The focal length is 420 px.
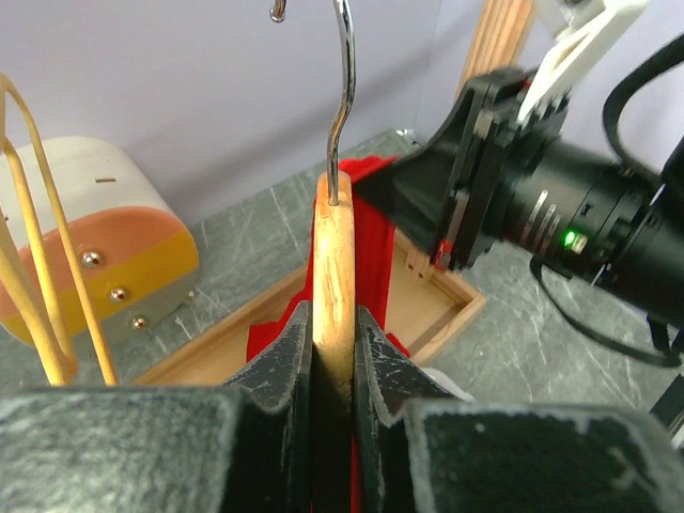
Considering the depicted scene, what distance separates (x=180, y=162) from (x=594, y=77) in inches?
25.43

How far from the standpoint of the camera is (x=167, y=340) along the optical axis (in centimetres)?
63.6

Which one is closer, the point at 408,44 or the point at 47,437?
the point at 47,437

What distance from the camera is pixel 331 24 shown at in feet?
2.167

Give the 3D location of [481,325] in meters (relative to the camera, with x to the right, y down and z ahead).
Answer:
(0.227, 0.107, 0.675)

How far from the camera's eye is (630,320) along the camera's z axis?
0.692 meters

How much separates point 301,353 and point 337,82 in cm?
74.3

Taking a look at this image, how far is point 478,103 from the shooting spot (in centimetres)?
19.0

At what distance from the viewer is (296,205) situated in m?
0.810

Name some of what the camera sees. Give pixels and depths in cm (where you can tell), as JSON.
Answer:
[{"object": "wooden base tray", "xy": [428, 310], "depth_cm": 68.1}, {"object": "metal hook", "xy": [348, 75]}]

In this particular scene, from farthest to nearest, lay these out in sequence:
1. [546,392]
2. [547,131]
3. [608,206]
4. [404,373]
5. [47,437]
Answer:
[546,392] > [547,131] > [608,206] > [404,373] > [47,437]

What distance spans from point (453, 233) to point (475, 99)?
0.066 metres

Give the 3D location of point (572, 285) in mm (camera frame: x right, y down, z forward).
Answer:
(406, 47, 728)

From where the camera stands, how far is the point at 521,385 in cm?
61.9

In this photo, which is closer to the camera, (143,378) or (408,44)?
(143,378)

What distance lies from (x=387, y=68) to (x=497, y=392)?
24.09 inches

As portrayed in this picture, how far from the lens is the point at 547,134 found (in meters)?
0.197

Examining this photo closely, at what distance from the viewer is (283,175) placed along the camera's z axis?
84.1cm
